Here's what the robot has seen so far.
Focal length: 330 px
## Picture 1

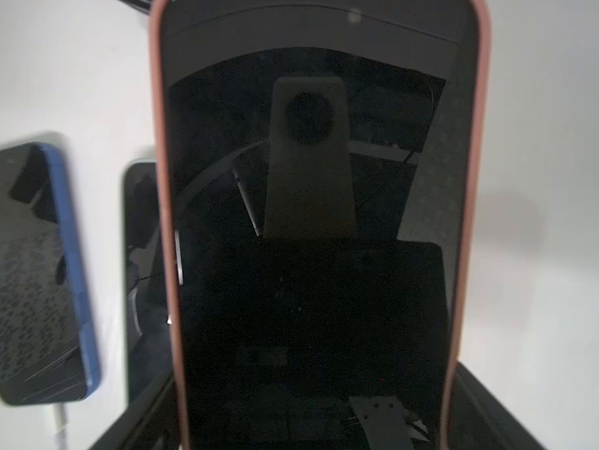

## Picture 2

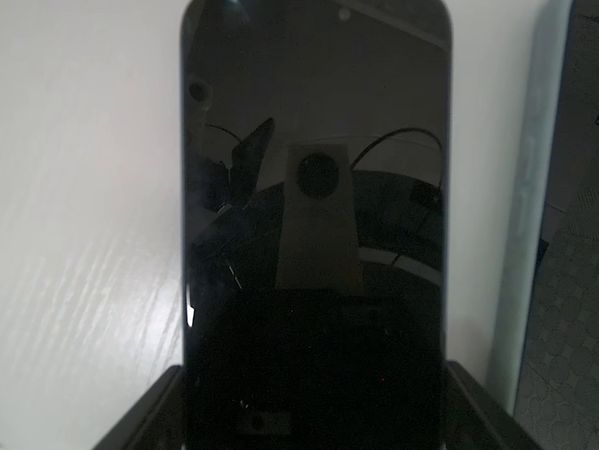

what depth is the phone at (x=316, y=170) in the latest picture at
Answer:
0.09 meters
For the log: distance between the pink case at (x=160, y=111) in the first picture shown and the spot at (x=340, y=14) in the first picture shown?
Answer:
0.05 meters
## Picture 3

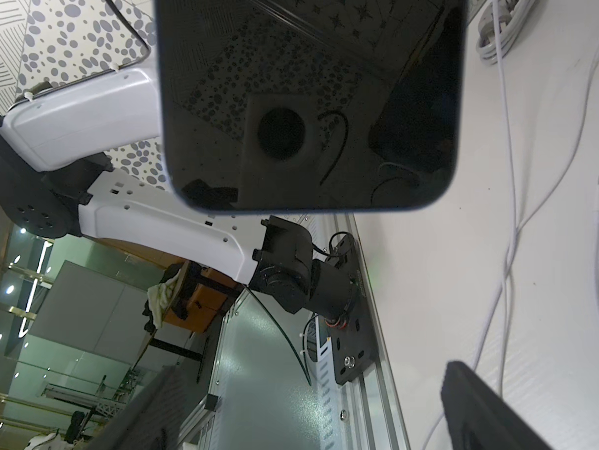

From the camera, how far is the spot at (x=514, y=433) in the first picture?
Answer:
0.07 meters
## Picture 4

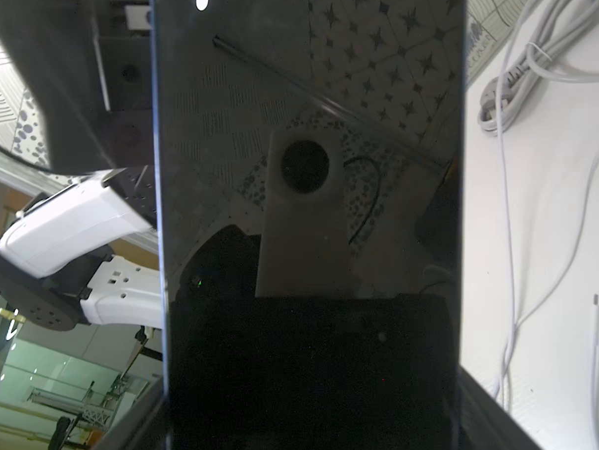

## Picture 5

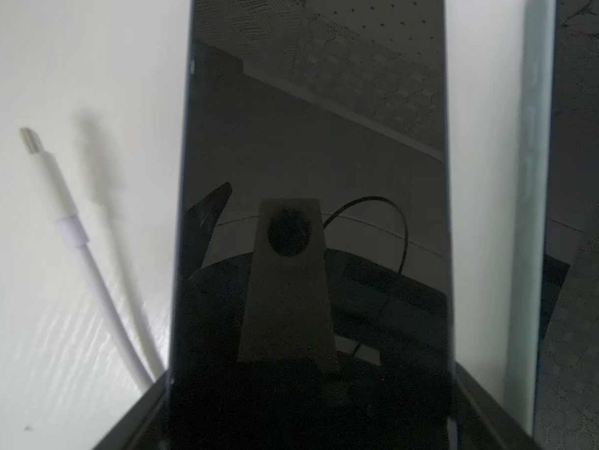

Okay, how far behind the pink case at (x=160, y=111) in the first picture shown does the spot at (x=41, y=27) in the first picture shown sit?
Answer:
0.13 meters
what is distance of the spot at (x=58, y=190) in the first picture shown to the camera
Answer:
0.20 meters
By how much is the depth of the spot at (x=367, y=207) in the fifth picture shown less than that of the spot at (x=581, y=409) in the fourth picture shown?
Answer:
0.14 meters
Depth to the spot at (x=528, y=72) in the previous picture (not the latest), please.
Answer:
0.37 meters
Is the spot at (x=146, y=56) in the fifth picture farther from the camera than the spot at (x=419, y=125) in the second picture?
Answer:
yes
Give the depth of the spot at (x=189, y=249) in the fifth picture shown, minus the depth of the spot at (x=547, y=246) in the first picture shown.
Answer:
-0.08 meters
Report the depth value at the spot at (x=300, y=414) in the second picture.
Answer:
0.09 meters
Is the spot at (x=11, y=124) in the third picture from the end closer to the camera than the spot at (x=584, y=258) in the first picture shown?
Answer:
no
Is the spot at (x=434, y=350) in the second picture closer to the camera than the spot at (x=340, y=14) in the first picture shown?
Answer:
no
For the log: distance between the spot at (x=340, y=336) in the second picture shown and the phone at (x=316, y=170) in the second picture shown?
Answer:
0.04 meters
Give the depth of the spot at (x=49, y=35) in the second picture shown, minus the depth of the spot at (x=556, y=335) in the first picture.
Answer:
-0.07 meters
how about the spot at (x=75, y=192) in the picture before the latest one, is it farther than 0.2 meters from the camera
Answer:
yes
